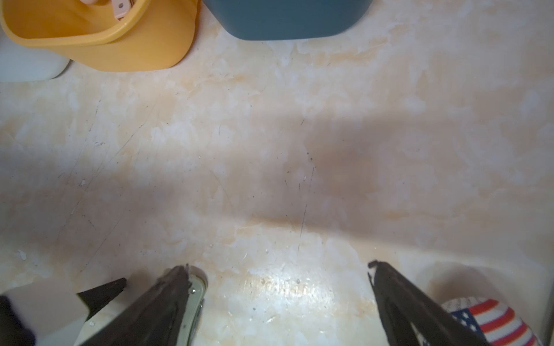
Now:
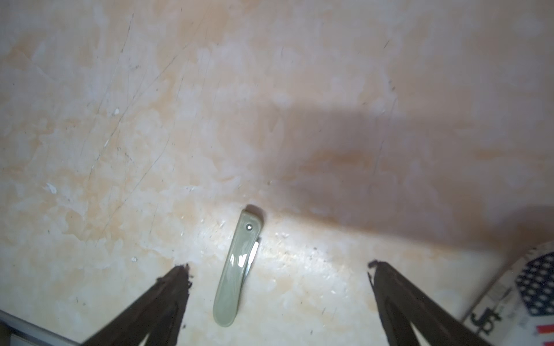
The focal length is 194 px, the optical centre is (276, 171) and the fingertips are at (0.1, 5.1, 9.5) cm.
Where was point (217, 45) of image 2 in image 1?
[167, 124]
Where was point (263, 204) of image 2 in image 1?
[206, 266]
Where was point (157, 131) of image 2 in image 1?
[117, 199]
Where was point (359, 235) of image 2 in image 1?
[292, 295]
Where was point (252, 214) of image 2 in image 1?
[196, 277]
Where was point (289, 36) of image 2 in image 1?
[225, 116]
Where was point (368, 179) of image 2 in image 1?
[296, 240]
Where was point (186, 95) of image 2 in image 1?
[141, 167]
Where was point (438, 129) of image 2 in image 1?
[351, 194]
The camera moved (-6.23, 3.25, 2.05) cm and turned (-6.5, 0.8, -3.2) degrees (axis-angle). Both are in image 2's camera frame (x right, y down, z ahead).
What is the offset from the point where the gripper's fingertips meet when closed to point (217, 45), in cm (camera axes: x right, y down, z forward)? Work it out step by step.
Match in image 1: (167, 124)
Lens distortion: small
With the camera's turn undone = (167, 124) rotated by (6.5, -0.8, 3.2) degrees = (163, 93)
Disparity in x = 163 - 217 = -54 px
Pixels from centre = 163 - 276 = -113 px
Depth = (focal length · move right - pixels from centre · move ahead) / disparity = (194 · (-6.23) - (-113) · 2.05) / (-54) = (-1208.62 - (-231.65)) / (-54) = -976.97 / (-54) = 18.1 cm
Right of the camera ≈ -5.5 cm
Down from the camera ≈ -10.9 cm
Offset = (right, down, depth) - fingertips = (-5.5, -10.9, 18.1) - (0.1, 5.1, 9.5) = (-5.6, -16.0, 8.6) cm
If I closed now, would that point be between the fingertips? no
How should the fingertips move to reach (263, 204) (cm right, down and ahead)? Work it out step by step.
Match in image 1: (206, 266)
Lens distortion: small
With the camera's turn undone = (206, 266) rotated by (6.5, -0.8, 3.2) degrees = (202, 237)
Disparity in x = 202 - 263 = -61 px
Pixels from centre = 202 - 276 = -74 px
Depth = (focal length · move right - pixels from centre · move ahead) / disparity = (194 · (-6.23) - (-74) · 2.05) / (-61) = (-1208.62 - (-151.7)) / (-61) = -1056.92 / (-61) = 17.3 cm
Right of the camera ≈ -1.2 cm
Down from the camera ≈ 2.8 cm
Offset = (right, down, depth) - fingertips = (-1.2, 2.8, 17.3) - (0.1, 5.1, 9.5) = (-1.3, -2.3, 7.8) cm
If I closed now, would that point be between the fingertips? no
